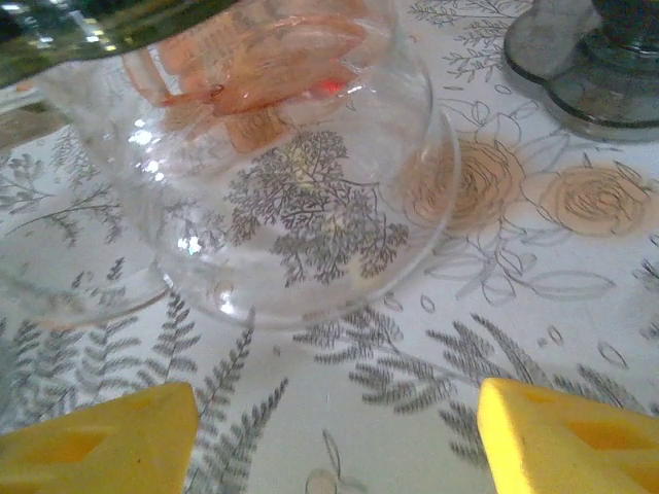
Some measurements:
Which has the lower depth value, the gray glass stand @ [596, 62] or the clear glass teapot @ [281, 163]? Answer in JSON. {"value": "gray glass stand"}
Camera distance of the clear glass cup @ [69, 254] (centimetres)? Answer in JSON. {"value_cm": 18.1}
